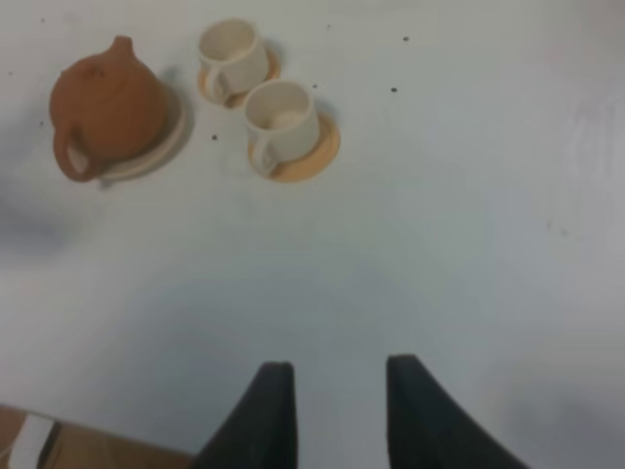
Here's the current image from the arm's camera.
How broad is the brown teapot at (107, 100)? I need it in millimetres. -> About 95 mm.
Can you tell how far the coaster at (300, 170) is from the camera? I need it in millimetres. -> About 466 mm.
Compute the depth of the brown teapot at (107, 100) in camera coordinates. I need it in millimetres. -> About 448 mm.
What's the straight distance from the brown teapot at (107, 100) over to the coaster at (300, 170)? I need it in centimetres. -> About 15.4 cm.
